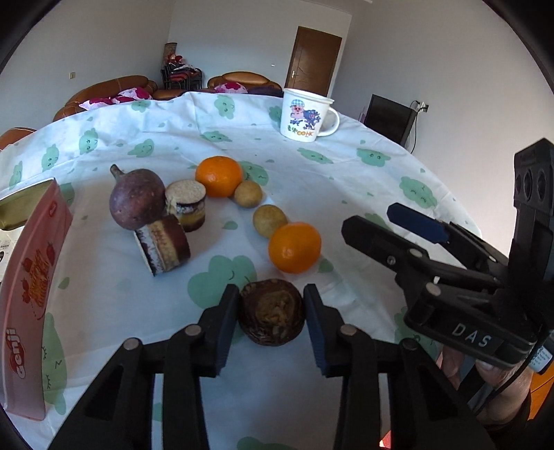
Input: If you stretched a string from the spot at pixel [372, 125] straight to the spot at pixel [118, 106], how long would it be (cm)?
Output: 203.6 cm or so.
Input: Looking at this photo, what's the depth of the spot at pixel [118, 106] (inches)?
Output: Estimated at 10.5 in.
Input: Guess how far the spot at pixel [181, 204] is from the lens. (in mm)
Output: Close to 146 mm.
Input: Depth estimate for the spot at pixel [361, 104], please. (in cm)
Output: Roughly 242.7 cm.
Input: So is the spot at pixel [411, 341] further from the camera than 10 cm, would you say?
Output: no
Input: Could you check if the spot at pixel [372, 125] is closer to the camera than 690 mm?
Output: no
